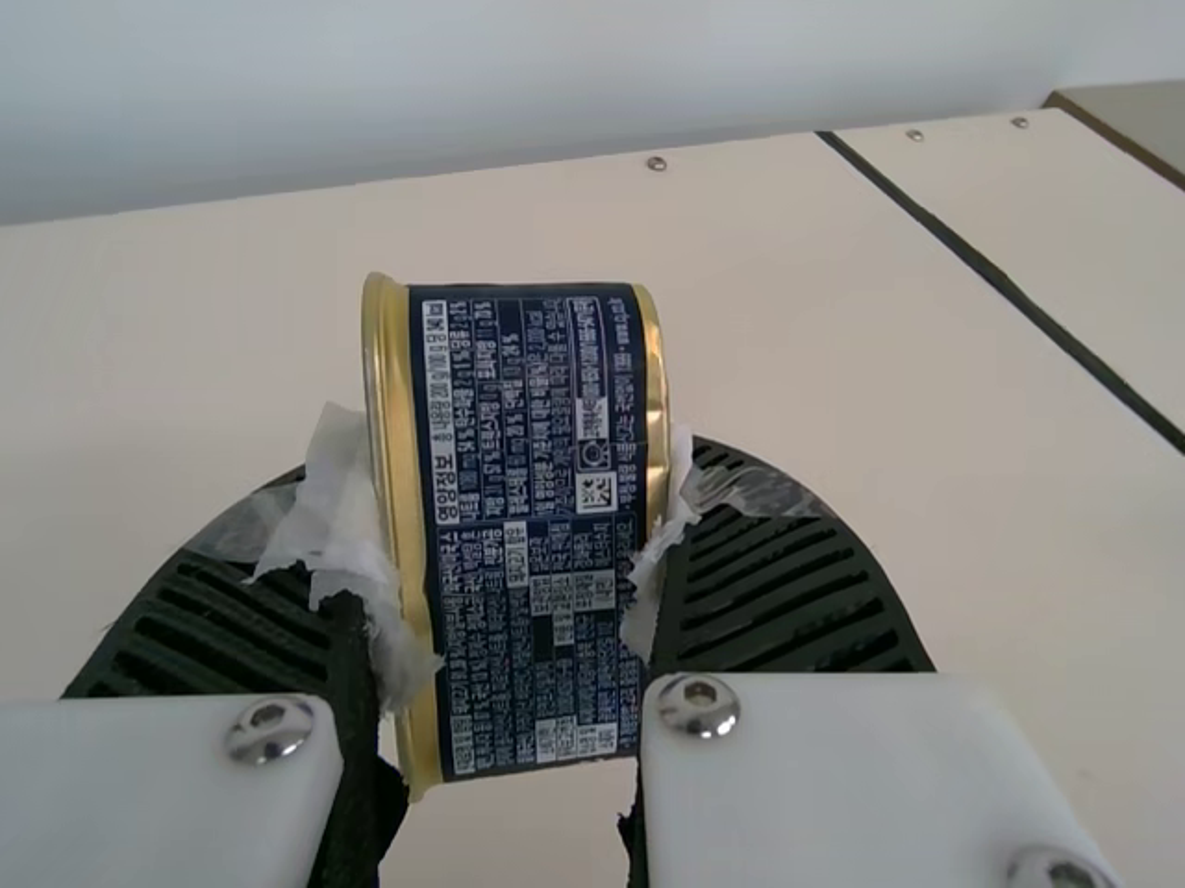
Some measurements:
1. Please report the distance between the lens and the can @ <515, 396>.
106 mm
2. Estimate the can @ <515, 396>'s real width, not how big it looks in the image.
41 mm
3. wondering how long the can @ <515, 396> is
77 mm
